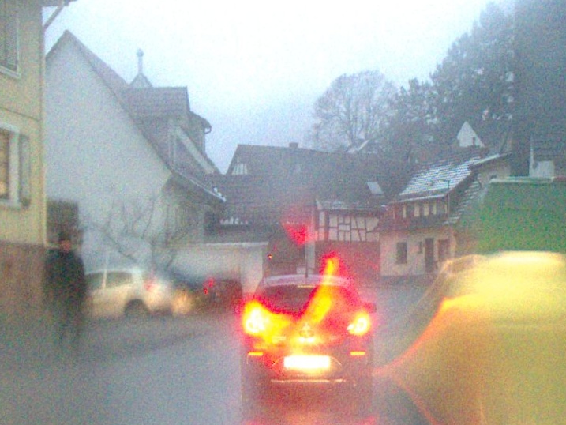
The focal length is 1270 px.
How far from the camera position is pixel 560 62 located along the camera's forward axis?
37.9 m

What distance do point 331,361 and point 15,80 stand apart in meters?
15.9

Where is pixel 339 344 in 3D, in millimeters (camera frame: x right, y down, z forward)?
(657, 1450, 14640)

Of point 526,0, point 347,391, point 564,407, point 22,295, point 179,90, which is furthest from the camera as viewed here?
point 179,90

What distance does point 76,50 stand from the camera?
1872 inches

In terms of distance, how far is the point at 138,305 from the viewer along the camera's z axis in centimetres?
3393

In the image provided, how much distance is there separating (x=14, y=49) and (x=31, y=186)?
2.94 meters

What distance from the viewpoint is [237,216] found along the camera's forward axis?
59.2 metres

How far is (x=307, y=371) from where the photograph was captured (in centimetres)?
1461

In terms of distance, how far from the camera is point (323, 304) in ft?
48.3

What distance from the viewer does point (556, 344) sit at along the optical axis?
12.8 meters

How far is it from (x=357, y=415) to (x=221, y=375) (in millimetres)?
1620

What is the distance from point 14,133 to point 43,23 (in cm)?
299

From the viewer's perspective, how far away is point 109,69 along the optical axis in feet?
155

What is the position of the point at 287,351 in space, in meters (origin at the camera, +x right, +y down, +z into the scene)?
(0.06, 1.52, 14.64)

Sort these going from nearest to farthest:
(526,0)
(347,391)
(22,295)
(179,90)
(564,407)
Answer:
(564,407), (347,391), (22,295), (526,0), (179,90)

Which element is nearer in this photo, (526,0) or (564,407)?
(564,407)

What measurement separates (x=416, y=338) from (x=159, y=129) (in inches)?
1446

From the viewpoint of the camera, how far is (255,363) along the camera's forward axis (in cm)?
1465

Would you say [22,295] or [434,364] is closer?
[434,364]

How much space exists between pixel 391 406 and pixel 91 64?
3464cm

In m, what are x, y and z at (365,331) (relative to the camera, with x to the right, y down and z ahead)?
(0.96, 1.32, 14.80)
